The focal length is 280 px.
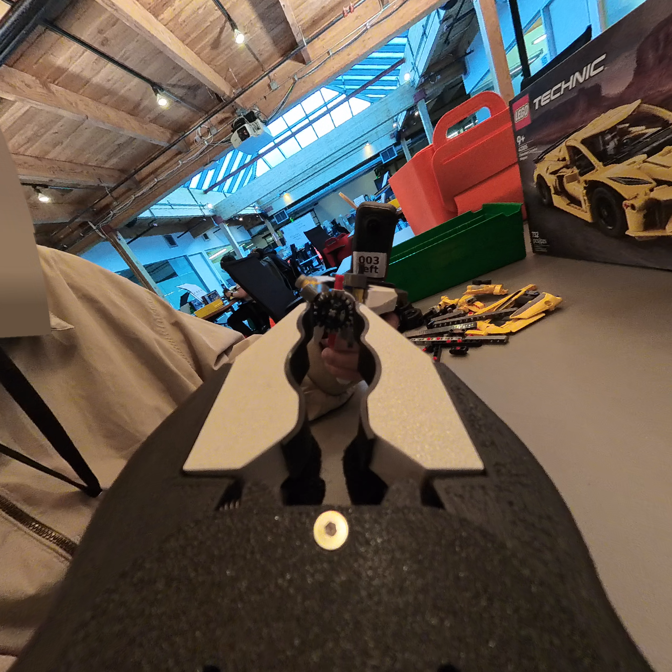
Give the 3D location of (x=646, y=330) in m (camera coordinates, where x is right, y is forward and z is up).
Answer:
(0.300, 0.272, 0.006)

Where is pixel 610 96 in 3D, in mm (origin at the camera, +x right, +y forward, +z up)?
(305, 313, 266)

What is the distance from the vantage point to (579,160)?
378mm

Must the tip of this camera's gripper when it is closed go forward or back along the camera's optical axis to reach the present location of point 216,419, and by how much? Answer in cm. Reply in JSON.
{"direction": "back", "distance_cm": 7.7}

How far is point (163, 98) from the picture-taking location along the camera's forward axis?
3.613m

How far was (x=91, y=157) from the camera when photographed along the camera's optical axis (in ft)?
13.118

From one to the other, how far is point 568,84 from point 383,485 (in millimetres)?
526

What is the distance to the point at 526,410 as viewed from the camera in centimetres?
25.7

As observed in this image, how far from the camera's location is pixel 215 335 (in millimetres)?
470

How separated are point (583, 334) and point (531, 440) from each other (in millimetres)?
159

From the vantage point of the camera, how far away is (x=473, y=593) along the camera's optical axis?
0.043 m

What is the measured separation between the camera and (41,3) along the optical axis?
1848 millimetres

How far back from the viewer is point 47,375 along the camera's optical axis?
0.977ft

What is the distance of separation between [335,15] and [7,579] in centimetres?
583.3

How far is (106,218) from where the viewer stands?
484.6 cm

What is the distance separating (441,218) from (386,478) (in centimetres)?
81.6

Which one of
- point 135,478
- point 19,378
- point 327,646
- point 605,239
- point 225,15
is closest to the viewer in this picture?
point 327,646

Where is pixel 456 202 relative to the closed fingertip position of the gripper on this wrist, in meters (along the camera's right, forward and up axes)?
(0.305, 0.560, 0.323)

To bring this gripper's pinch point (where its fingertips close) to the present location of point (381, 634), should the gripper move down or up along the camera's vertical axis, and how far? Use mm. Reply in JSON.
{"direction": "down", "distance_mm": 56}

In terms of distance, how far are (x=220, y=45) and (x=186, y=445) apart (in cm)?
515.6

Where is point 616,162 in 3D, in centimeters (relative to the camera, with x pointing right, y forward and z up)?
(33.1, 33.3, 20.5)

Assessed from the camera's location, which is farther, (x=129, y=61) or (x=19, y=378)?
(x=129, y=61)

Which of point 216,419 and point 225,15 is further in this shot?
point 225,15

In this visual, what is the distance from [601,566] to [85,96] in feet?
16.828

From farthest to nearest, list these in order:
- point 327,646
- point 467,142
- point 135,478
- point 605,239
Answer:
point 467,142 → point 605,239 → point 135,478 → point 327,646

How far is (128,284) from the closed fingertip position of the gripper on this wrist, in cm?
38.6

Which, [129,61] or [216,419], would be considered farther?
[129,61]
